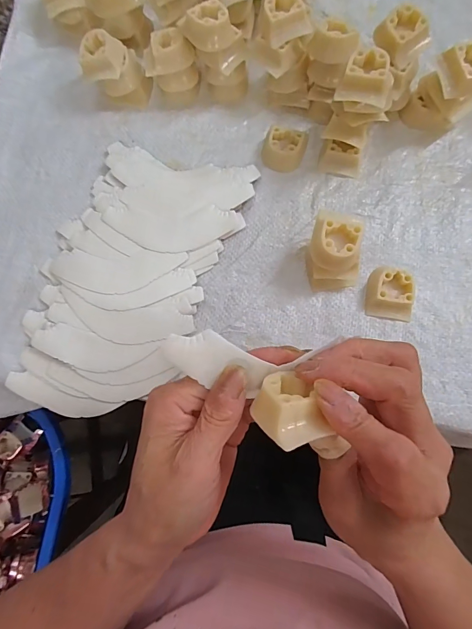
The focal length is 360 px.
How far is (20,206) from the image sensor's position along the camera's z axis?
13.21 inches

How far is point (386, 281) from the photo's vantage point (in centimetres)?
30.3

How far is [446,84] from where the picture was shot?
299mm

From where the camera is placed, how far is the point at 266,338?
30.7 cm

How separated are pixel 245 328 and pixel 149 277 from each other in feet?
0.303

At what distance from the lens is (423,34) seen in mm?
298

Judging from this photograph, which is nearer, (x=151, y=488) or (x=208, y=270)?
(x=151, y=488)

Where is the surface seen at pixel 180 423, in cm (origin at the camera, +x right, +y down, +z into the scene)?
(-2.9, 5.7, 18.8)

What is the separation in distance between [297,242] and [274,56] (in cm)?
16.0

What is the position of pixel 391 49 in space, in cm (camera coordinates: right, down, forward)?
(13.1, -22.3, 30.4)

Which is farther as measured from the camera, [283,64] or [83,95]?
[83,95]

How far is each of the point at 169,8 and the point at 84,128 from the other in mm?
138

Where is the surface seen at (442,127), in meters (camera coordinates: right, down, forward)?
(0.197, -0.178, 0.344)

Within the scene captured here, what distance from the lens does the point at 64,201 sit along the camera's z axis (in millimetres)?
335

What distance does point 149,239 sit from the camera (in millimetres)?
316

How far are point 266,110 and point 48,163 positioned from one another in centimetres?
21.8

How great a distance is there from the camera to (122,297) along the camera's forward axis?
30.4 cm

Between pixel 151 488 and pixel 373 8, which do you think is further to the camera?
pixel 373 8

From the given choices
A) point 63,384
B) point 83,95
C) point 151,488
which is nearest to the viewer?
point 151,488

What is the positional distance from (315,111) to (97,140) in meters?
0.212

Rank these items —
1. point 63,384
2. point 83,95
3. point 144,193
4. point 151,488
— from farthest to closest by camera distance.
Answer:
1. point 83,95
2. point 144,193
3. point 63,384
4. point 151,488

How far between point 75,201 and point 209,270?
14.2cm

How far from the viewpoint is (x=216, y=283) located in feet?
1.045
